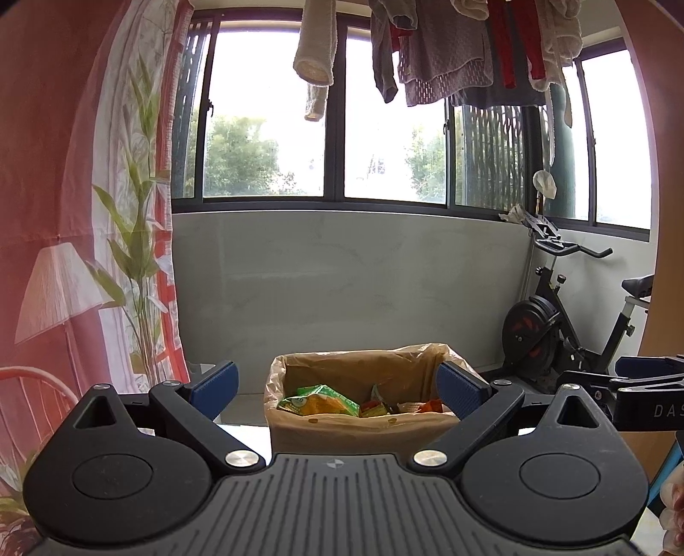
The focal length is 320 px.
Prompt: How much is the distance from the cardboard box at pixel (359, 421) to pixel (165, 312)? A rough figure will do.
Response: 0.7 metres.

Prompt: What's the camera's distance to pixel (165, 312)? A rough figure will do.
Response: 0.8 metres.

Prompt: does pixel (379, 175) sit further than 3 metres away from the lens
Response: No.

Prompt: Which of pixel (201, 144) and the cardboard box at pixel (359, 421) is at the front, depth-wise?
Response: The cardboard box at pixel (359, 421).

Prompt: Compute the depth of pixel (410, 338) in camera coordinates. A rough figure will do.
Response: 1.8 metres.

Prompt: I want to know how far pixel (203, 60) is from the camera. A rough figure will do.
Response: 1.4 metres.

